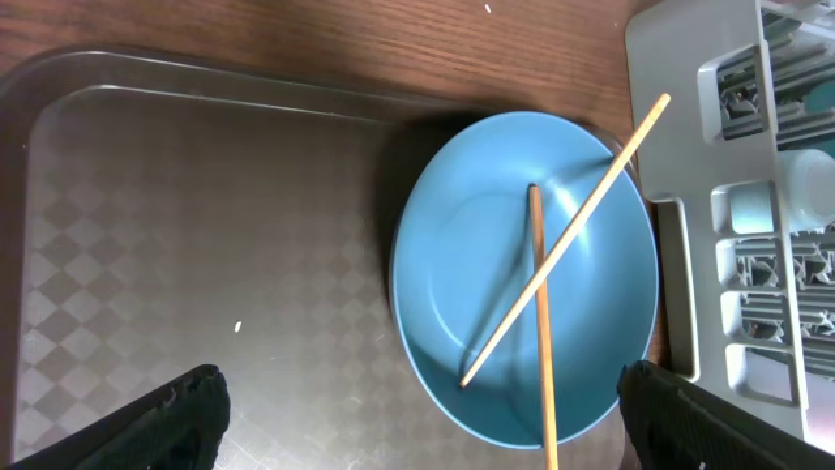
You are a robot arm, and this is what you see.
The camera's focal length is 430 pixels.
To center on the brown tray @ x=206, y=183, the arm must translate left.
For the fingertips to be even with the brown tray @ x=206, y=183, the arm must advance 0.15 m.
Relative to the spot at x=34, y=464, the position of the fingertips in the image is higher.
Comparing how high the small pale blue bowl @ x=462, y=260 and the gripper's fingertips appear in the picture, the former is higher.
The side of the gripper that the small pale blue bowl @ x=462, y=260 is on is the right.
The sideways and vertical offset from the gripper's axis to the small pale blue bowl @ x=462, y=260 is 0.03 m right and 0.07 m down.
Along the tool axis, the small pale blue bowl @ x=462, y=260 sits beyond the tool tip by 0.18 m.
